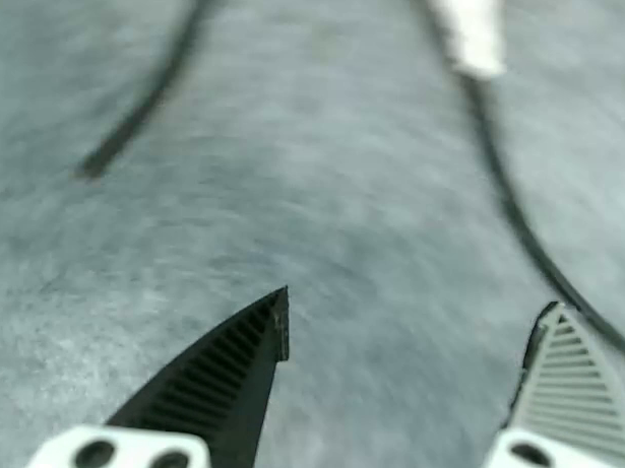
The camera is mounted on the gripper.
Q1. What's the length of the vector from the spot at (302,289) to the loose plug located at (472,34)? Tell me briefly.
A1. ~8.3 cm

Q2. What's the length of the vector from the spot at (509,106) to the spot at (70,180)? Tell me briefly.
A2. ~12.9 cm

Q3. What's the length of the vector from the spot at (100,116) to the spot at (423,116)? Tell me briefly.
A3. ~9.3 cm

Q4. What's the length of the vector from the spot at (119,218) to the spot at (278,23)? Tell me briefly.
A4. ~7.4 cm

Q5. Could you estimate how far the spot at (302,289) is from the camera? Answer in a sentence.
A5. The depth is 13.9 cm.

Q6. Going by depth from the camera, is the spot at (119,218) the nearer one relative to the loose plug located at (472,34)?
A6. No.

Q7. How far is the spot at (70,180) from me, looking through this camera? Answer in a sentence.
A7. It's 13.8 cm away.

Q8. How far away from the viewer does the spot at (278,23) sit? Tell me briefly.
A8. Maybe 12.8 cm.

